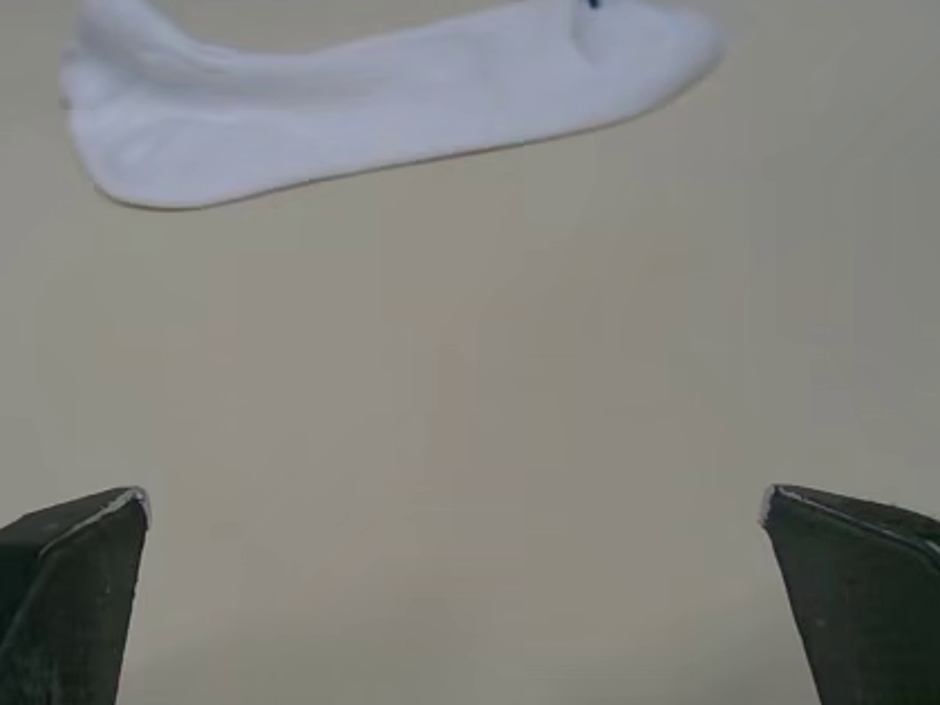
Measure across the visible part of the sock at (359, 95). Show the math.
Real size ≈ 19.5 cm
Endpoints: (65, 91), (667, 100)
Size in pixels = √((667 − 65)² + (100 − 91)²) = 602 px
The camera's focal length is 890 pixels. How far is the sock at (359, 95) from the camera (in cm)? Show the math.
Distance = focal length × real size / size in pixels = 890 × 19.5 / 602 = 28.8 cm
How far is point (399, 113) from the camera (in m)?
0.28
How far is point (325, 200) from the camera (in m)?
0.25
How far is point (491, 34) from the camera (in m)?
0.31
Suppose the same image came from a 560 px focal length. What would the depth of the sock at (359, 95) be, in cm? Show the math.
Distance = focal length × real size / size in pixels = 560 × 19.5 / 602 = 18.1 cm
